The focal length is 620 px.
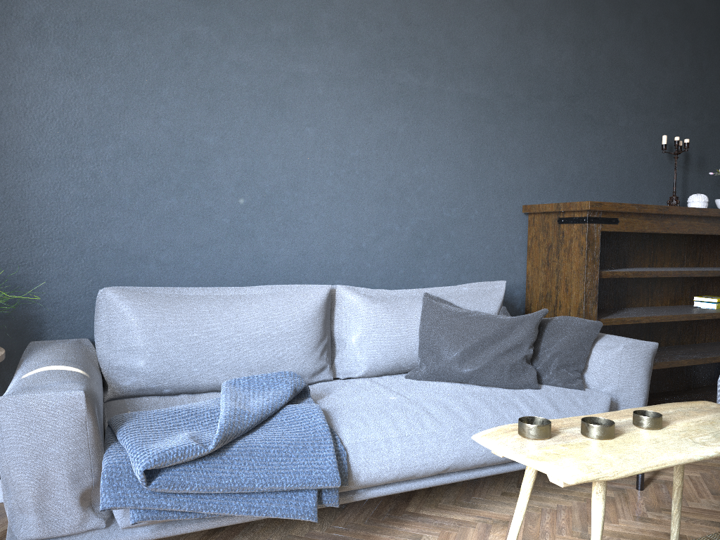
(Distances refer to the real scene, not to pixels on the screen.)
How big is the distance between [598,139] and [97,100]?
8.45 feet

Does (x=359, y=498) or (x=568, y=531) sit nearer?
(x=359, y=498)

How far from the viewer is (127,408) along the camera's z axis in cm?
200

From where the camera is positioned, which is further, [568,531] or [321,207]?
[321,207]

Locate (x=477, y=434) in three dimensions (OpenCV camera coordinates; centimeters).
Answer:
(27, 35, 140)

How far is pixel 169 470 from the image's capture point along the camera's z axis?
5.17 ft

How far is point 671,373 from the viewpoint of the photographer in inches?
150

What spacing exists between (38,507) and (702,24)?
421cm

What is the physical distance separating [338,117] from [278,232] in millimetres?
584

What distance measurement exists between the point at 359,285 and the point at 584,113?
164 centimetres

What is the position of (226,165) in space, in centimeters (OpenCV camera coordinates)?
(-55, -47, 256)

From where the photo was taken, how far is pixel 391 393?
7.40 feet

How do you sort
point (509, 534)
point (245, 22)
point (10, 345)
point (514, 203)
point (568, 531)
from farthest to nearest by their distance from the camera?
point (514, 203)
point (245, 22)
point (10, 345)
point (568, 531)
point (509, 534)

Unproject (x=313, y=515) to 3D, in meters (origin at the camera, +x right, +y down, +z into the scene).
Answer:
(-0.13, 0.63, 1.67)

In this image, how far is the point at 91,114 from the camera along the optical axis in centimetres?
232

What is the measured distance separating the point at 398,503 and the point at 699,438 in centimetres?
121

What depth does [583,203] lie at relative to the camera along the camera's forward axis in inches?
113

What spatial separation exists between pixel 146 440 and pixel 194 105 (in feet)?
4.64

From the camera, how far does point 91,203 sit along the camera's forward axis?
7.69ft

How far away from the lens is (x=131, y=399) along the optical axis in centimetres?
209

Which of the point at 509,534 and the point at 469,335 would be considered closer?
the point at 509,534

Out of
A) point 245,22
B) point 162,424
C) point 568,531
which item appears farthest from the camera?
point 245,22

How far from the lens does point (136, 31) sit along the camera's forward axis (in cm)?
237
